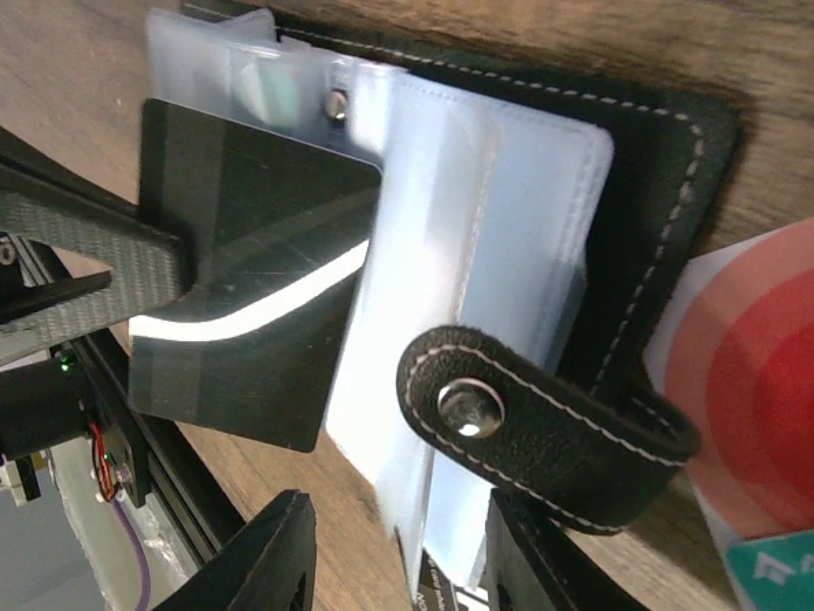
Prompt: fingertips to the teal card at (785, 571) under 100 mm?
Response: Yes.

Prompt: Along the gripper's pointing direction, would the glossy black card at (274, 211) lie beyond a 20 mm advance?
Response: Yes.

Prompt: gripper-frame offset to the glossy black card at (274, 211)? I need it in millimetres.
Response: 28 mm to the left, then 45 mm up, then 44 mm forward.

